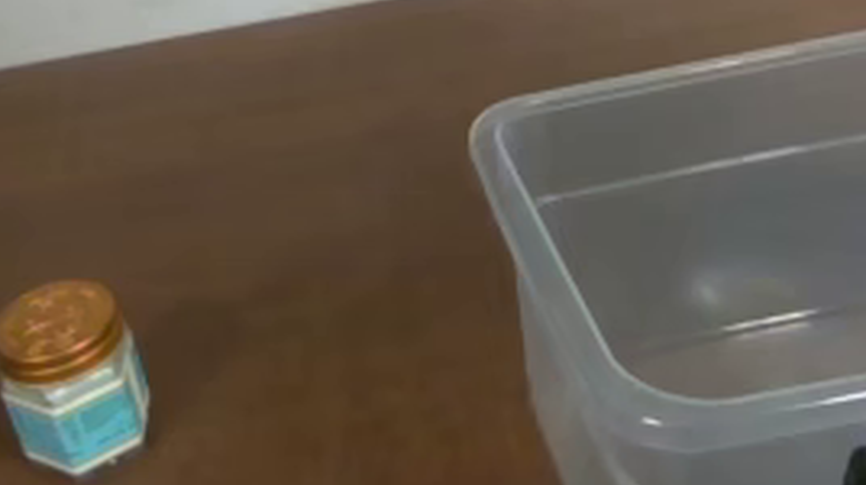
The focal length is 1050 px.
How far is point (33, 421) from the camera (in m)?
0.323
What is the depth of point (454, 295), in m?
0.385
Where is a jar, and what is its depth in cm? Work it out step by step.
Position in the image: (75, 392)
Endpoints: (41, 290), (99, 465)
Span in pixels = sqrt((99 - 41)**2 + (465 - 290)**2) = 184 px
Physical span ~ 5.7 cm
Depth = focal length * physical span / span in pixels = 1050 * 5.7 / 184 = 32.5 cm
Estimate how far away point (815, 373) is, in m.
0.327
